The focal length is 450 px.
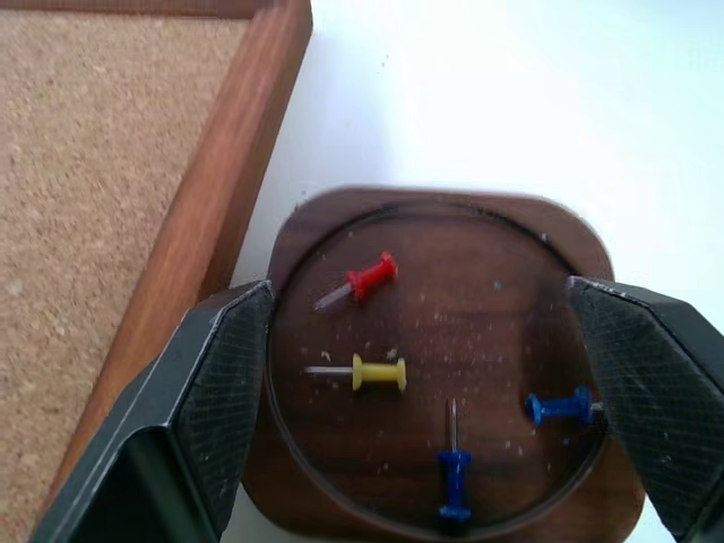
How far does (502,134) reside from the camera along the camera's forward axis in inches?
6.20

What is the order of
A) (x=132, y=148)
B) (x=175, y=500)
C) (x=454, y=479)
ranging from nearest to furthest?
(x=175, y=500) < (x=454, y=479) < (x=132, y=148)

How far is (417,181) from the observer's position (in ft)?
0.486

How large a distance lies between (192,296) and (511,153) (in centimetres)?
11.4

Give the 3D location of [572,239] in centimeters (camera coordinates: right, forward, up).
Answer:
(6.1, 12.5, 0.9)

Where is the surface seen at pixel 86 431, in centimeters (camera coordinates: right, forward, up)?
(-6.0, 9.7, -3.6)

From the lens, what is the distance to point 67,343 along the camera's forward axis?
4.51 inches

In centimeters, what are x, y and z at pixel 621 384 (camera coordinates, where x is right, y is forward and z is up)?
(5.0, 8.2, -2.2)

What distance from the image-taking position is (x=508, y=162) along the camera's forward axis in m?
0.151

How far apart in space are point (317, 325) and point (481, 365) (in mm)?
44

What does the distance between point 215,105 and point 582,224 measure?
120mm

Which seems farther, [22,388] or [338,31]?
[338,31]

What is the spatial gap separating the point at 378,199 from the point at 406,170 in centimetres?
2.5

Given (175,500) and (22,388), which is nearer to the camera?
(175,500)

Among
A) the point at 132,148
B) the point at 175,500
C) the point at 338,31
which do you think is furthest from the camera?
the point at 338,31

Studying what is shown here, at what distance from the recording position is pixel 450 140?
156 millimetres

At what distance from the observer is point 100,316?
118 millimetres

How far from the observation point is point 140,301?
112 millimetres

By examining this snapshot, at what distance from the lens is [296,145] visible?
0.502 feet

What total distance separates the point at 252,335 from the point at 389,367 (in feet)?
0.130

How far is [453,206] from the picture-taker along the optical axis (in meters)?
0.131

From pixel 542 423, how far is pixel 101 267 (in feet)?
0.412

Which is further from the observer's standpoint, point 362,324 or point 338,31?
point 338,31
